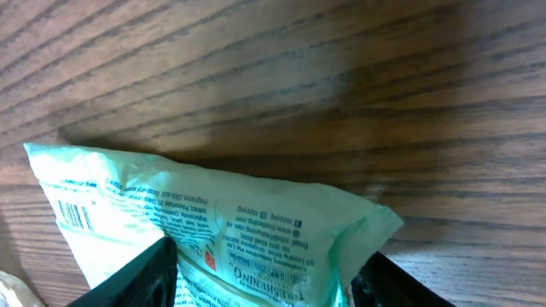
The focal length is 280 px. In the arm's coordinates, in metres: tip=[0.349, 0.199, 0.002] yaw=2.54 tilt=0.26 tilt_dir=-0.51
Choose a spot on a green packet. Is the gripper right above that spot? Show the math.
Green packet: at (213, 213)
Where the gripper would land: (269, 253)
Gap right in the image: about -0.015 m
Gap up in the image: about 0.020 m
Image right, in the arm's axes = (cos(yaw), sin(yaw)) = (cos(2.54), sin(2.54)) = (-0.824, 0.566)
Image up, in the arm's axes = (-sin(yaw), cos(yaw)) = (-0.566, -0.824)
Move = gap right * image right + gap up * image up = -0.015 * (-0.824, 0.566) + 0.020 * (-0.566, -0.824) = (0.001, -0.025) m
New position = tip + move = (0.349, 0.199) + (0.001, -0.025) = (0.350, 0.174) m
Distance to move = sqrt(0.001^2 + (-0.025)^2) = 0.025 m
Lined up (within 0.02 m)? 0.025 >= 0.02, so no
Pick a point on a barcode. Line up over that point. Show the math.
Barcode: at (75, 215)
Where the gripper would land: (269, 253)
Gap right in the image: about -0.085 m
Gap up in the image: about -0.003 m
Image right, in the arm's axes = (cos(yaw), sin(yaw)) = (cos(2.54), sin(2.54)) = (-0.824, 0.566)
Image up, in the arm's axes = (-sin(yaw), cos(yaw)) = (-0.566, -0.824)
Move = gap right * image right + gap up * image up = -0.085 * (-0.824, 0.566) + (-0.003) * (-0.566, -0.824) = (0.072, -0.046) m
New position = tip + move = (0.349, 0.199) + (0.072, -0.046) = (0.421, 0.153) m
Distance to move = sqrt(0.072^2 + (-0.046)^2) = 0.085 m
Lined up to begin with (within 0.02 m)? 0.085 >= 0.02, so no
